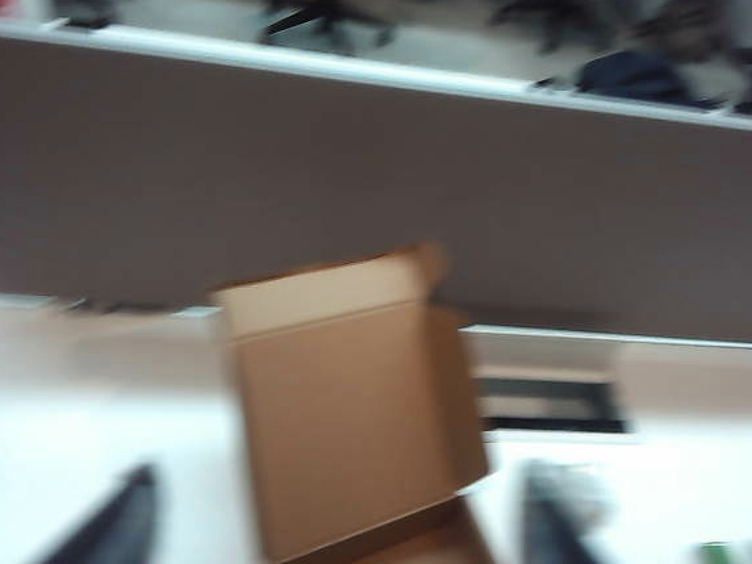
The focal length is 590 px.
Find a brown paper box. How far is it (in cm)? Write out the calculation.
Position in the image: (352, 379)
Endpoints: (248, 443), (475, 399)
Size in the image = √((475 - 248)² + (443 - 399)²) = 231 px
True size ≈ 20.5 cm
Distance = focal length × true size / size in the image = 590 × 20.5 / 231 = 52.4 cm
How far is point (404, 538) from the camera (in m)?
0.58
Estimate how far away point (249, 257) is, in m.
0.67
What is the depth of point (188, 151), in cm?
56.3
